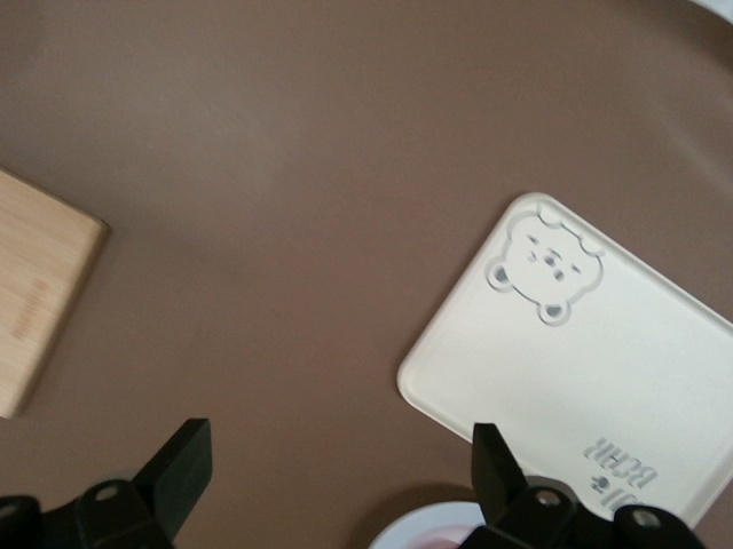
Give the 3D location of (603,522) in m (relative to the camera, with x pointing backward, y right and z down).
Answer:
(-0.103, 0.055, 0.057)

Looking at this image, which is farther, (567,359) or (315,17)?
(567,359)

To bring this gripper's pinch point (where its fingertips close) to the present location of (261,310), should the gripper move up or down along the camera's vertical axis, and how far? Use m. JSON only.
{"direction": "up", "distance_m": 0.029}

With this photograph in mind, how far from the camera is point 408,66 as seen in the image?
1.507 feet

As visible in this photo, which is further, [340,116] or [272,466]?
[272,466]

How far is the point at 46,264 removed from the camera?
459mm

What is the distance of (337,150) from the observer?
46.6cm

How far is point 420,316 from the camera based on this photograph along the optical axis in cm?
48.2

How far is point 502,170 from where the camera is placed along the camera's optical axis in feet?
1.54

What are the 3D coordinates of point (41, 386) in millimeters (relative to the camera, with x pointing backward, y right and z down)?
(-483, -360, 117)

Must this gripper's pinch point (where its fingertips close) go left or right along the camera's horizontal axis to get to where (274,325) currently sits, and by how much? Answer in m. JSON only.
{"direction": "left", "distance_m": 0.093}

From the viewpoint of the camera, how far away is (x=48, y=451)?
489 mm

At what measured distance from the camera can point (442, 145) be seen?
467 millimetres

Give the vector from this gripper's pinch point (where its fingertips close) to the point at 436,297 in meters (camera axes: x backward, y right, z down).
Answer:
(-0.317, 0.083, -0.042)

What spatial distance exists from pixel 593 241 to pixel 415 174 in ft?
0.68

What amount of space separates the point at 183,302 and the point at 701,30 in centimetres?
61.4

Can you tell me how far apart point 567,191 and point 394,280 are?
0.21 meters

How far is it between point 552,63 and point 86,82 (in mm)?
486

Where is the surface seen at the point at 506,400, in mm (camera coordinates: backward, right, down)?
(-486, 150, 133)

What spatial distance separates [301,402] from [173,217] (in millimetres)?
242

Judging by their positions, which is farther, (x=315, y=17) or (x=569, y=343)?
(x=569, y=343)

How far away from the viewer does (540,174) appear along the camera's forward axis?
1.545ft

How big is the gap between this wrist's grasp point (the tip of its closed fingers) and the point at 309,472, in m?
0.37

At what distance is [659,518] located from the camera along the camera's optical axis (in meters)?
0.09

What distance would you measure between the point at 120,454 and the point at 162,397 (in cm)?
8.2
